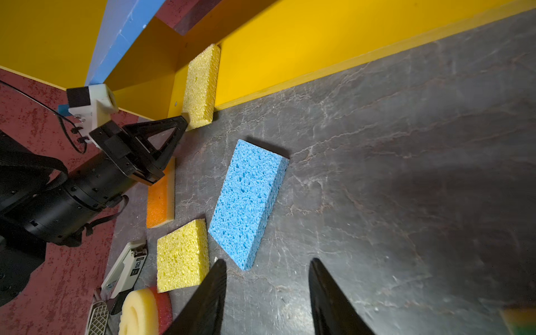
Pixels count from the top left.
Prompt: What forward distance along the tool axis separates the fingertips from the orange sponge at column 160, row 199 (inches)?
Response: 8.2 in from the fingertips.

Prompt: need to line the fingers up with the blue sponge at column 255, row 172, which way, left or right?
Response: Pretty sure it's left.

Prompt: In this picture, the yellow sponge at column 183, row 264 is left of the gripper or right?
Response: Left, no doubt.

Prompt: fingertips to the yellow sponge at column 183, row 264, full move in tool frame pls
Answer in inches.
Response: Move the gripper 4.5 in to the left, 5.8 in down and 4.5 in forward.

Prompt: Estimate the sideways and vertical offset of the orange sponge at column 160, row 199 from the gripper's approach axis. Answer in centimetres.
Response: The alignment correction needed for the orange sponge at column 160, row 199 in the gripper frame is 18.5 cm to the left and 11.4 cm down.

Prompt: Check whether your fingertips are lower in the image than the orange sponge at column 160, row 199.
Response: Yes.

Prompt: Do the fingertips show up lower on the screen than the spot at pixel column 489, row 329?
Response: No.

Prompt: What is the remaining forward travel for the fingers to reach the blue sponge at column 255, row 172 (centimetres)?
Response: About 12.1 cm, forward only.

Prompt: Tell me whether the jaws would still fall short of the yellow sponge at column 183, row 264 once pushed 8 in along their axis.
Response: No.

